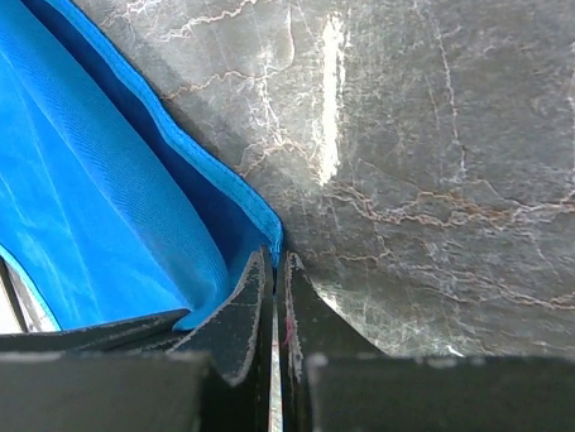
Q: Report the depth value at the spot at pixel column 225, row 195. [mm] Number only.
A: 163
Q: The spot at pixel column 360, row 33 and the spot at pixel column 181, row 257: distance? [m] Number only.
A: 0.094
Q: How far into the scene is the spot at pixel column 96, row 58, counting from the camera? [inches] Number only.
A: 7.4
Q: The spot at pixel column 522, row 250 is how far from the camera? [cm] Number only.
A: 10.1
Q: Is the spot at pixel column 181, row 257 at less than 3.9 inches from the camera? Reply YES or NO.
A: NO
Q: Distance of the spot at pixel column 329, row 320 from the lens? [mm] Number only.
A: 94
